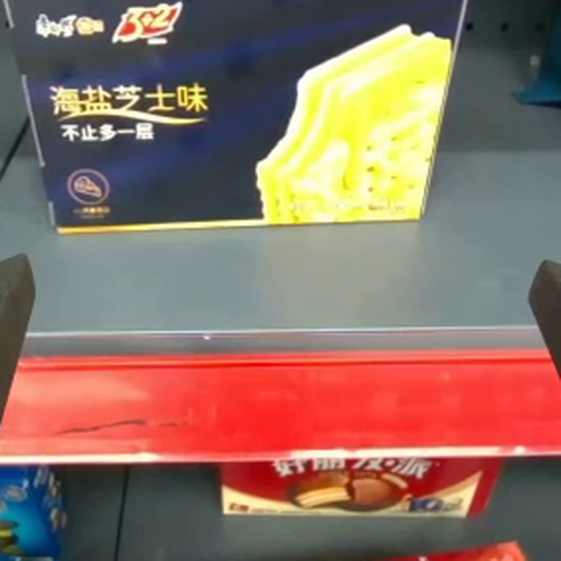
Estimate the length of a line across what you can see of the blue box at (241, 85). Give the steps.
True span: about 18.6 cm
Endpoints: (24, 94), (450, 78)
Span in the image = sqrt((450 - 24)^2 + (94 - 78)^2) = 426 px
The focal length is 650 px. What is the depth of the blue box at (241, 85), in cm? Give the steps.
Distance from the camera = focal length * true span / span in the image = 650 * 18.6 / 426 = 28.4 cm
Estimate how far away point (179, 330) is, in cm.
25.8
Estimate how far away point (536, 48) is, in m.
0.490
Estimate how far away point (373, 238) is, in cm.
30.8
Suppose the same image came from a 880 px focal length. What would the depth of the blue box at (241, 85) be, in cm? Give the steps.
Distance from the camera = focal length * true span / span in the image = 880 * 18.6 / 426 = 38.4 cm
